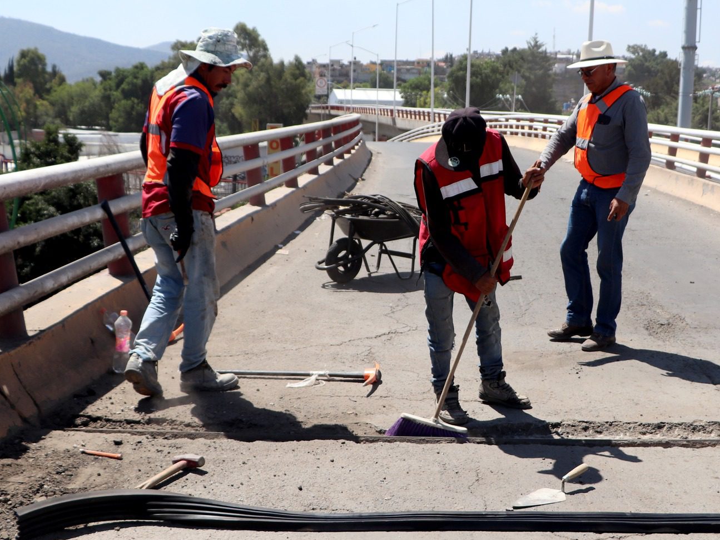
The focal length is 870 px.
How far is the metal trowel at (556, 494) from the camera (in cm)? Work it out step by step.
Opposite edges: (513, 509), (590, 466)
Actual span across the line of sight: about 38.0 cm
Span in pixels = sqrt((590 - 513)^2 + (509 - 466)^2) = 88 px
Distance from the camera = focal length * actual span / span in pixels = 870 * 38.0 / 88 = 375.7 cm
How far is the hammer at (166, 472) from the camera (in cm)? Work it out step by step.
Opposite edges: (136, 487), (203, 456)
Actual span across the line of sight: about 33.1 cm
Span in pixels = sqrt((203 - 136)^2 + (487 - 456)^2) = 74 px
Distance from the camera = focal length * actual span / span in pixels = 870 * 33.1 / 74 = 389.1 cm
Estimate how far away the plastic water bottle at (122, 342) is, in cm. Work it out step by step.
Opposite edges: (123, 309), (121, 373)
Actual span across the line of sight: about 38.7 cm
Span in pixels = sqrt((123 - 121)^2 + (373 - 309)^2) = 64 px
Distance from the camera = focal length * actual span / span in pixels = 870 * 38.7 / 64 = 526.1 cm
